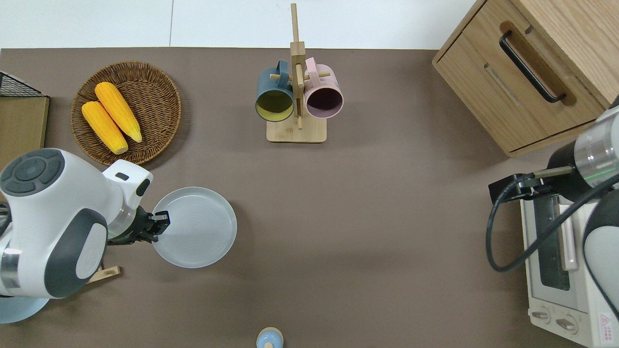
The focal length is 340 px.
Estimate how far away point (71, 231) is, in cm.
39.7
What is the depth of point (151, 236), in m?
0.669
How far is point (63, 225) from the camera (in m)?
0.394
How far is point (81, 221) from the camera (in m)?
0.408
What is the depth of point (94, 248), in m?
0.423
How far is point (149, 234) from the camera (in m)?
0.643
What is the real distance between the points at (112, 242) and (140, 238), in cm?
4.5
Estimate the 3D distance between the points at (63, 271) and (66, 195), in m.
0.086
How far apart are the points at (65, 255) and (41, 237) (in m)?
0.031
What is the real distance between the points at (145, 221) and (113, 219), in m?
0.102
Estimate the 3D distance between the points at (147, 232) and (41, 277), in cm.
25.5
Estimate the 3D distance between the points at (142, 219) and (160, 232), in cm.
9.3
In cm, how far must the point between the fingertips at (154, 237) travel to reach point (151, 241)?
1.7
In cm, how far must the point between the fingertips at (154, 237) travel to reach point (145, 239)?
3.8
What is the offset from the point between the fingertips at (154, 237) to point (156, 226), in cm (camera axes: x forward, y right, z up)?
-4.6, 2.6, 3.1
